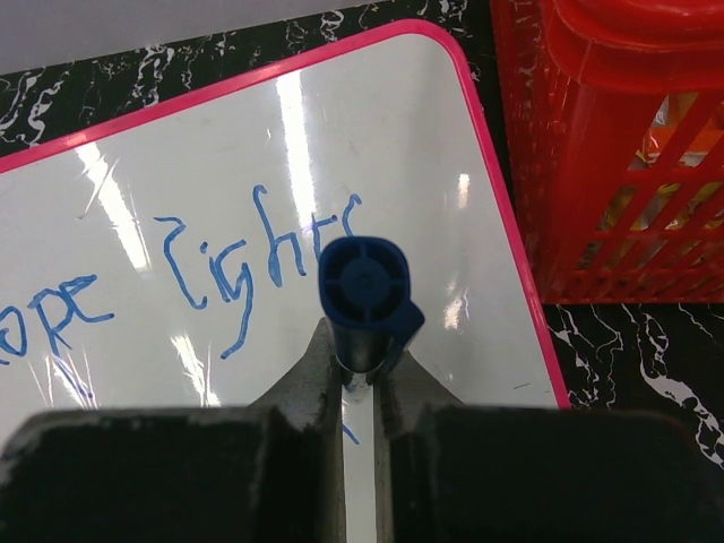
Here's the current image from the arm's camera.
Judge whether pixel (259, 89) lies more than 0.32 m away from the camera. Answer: No
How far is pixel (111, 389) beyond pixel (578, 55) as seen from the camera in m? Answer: 0.09 m
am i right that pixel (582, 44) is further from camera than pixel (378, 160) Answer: No
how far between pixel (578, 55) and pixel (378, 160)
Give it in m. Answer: 0.10 m
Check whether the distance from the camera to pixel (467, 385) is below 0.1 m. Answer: No
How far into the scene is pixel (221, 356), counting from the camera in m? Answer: 0.21 m
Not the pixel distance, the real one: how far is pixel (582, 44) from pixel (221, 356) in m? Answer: 0.18 m
